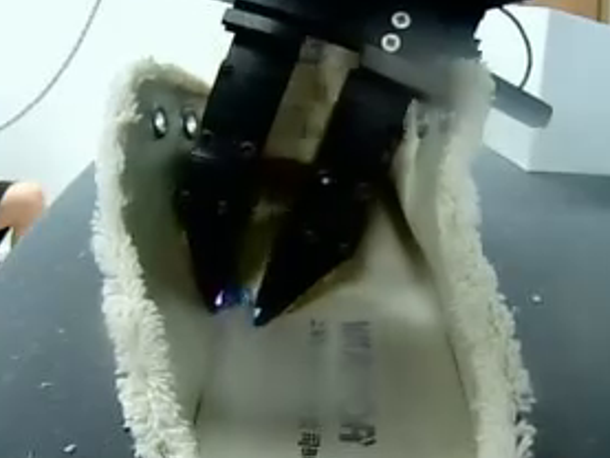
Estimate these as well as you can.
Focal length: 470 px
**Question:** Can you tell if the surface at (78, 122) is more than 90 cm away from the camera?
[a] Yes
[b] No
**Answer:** [a] Yes

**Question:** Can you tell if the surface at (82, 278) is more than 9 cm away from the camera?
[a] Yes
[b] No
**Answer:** [a] Yes

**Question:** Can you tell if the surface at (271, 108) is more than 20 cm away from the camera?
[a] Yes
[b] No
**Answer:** [b] No

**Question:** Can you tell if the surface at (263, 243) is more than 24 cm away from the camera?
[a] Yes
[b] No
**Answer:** [b] No

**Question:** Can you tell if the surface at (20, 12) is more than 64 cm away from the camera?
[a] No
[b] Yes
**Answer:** [b] Yes

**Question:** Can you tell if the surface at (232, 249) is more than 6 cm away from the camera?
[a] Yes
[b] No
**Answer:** [a] Yes

